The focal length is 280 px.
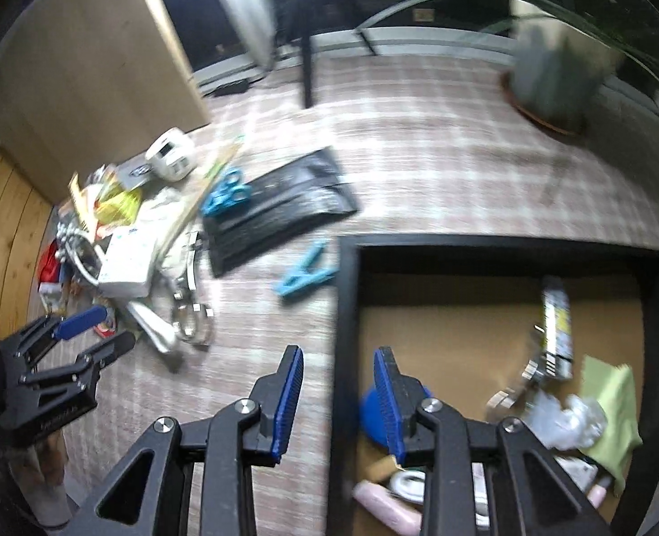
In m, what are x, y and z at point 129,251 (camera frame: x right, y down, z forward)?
(-0.194, -0.019, 0.218)

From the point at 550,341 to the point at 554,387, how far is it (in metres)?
0.04

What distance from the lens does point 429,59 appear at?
289 mm

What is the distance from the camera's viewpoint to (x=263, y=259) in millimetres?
232

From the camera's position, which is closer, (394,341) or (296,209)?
(394,341)

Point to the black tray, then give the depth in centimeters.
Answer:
[346,324], 15.5 centimeters

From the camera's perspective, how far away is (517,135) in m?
0.22

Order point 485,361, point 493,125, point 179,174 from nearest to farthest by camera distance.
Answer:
point 485,361 < point 493,125 < point 179,174

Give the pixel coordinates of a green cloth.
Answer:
(612, 414)

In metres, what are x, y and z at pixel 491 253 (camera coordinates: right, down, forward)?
(0.106, -0.011, 0.160)

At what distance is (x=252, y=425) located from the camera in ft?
0.23

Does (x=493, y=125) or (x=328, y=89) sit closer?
(x=493, y=125)

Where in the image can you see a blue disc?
(373,414)

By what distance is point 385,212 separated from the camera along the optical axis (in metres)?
0.22

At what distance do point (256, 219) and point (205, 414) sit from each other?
17.7 cm

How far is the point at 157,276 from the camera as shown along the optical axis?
0.829 ft

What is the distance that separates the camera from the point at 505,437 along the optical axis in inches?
2.15

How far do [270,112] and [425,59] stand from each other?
0.753 ft

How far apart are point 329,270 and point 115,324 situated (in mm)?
262

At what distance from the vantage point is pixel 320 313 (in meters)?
0.21
